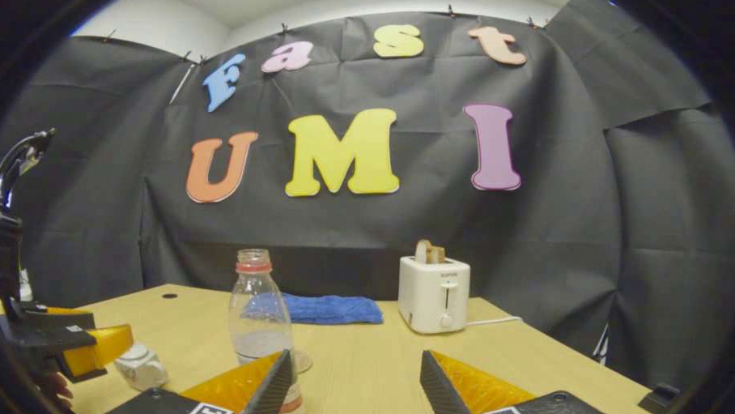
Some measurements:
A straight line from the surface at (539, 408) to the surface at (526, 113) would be 94 centimeters long.
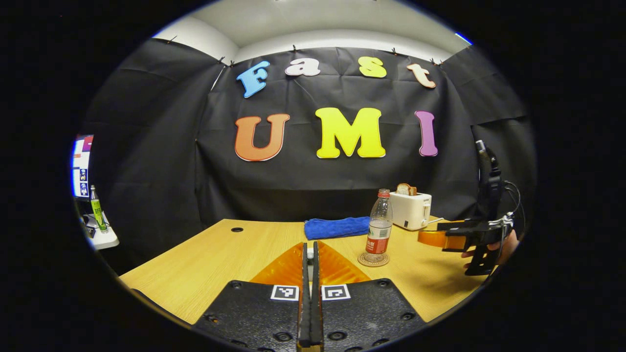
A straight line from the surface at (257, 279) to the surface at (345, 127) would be 79 centimeters long.
